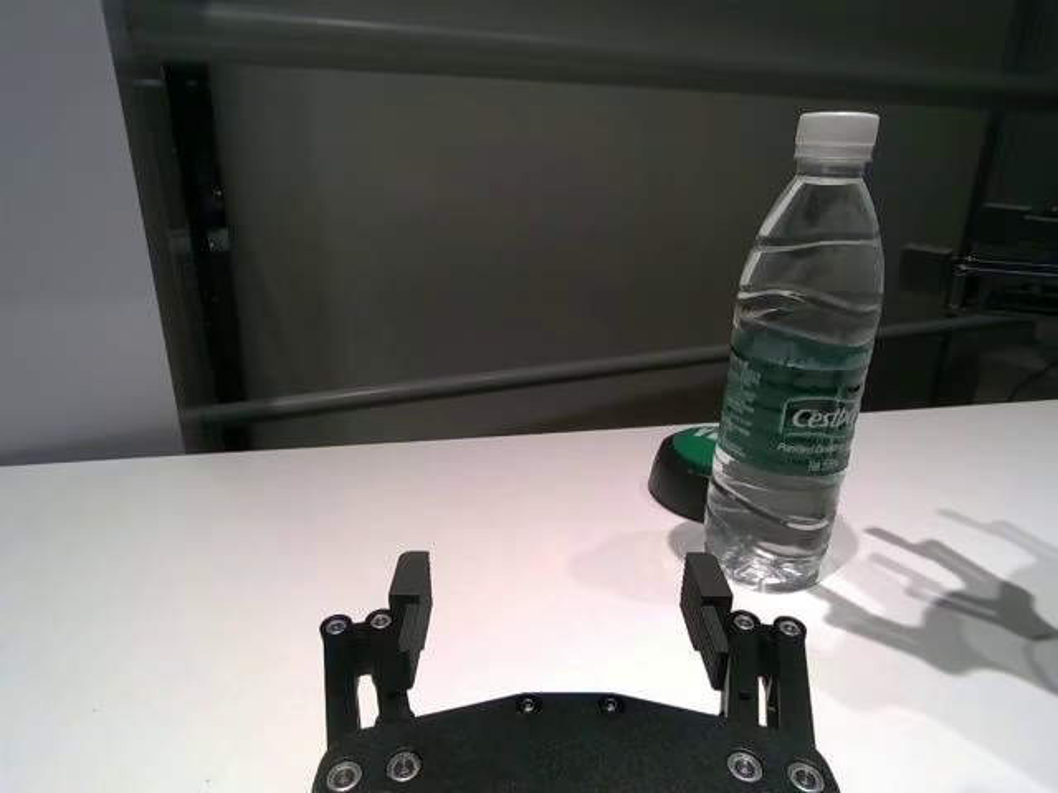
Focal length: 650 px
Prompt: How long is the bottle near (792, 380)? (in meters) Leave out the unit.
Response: 0.215

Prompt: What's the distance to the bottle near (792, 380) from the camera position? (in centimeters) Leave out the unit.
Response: 27.9

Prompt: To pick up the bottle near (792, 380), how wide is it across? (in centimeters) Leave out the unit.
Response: 5.8

